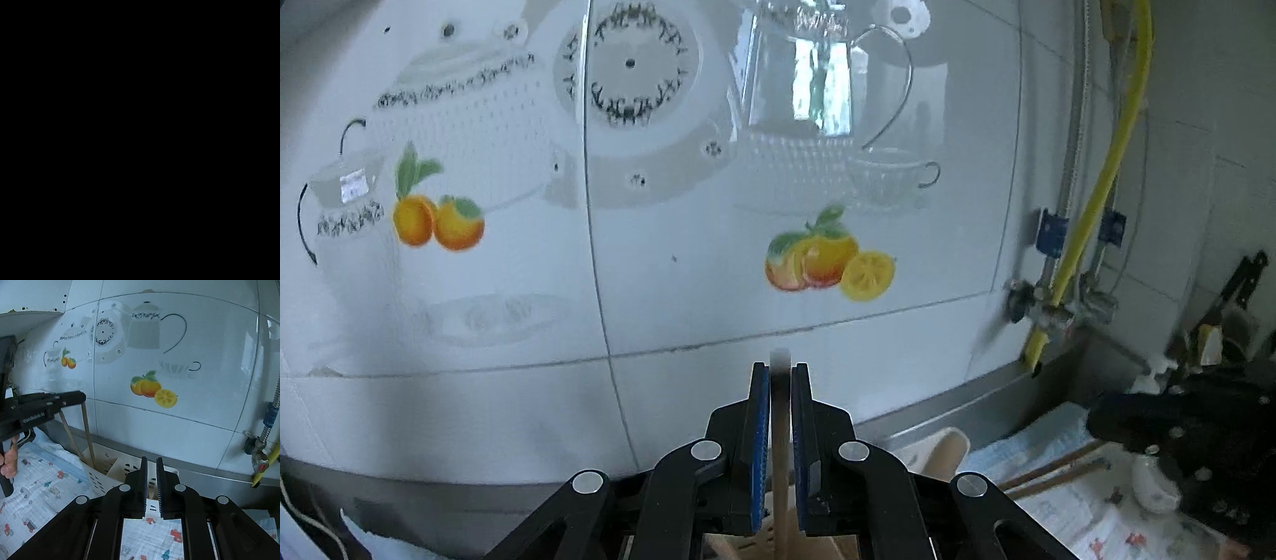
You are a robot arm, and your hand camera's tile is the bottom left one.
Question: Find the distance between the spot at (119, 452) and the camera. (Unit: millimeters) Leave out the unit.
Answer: 288

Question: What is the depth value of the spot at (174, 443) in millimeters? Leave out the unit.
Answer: 303

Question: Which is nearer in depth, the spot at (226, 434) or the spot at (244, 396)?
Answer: spot at (244, 396)

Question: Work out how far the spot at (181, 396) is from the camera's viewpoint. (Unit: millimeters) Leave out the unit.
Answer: 254

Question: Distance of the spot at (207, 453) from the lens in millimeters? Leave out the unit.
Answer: 280

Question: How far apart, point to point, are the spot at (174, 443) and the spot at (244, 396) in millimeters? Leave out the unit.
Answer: 183

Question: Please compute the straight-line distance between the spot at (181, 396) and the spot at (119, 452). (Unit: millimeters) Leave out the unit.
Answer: 171

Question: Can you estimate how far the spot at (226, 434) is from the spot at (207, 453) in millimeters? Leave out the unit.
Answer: 63

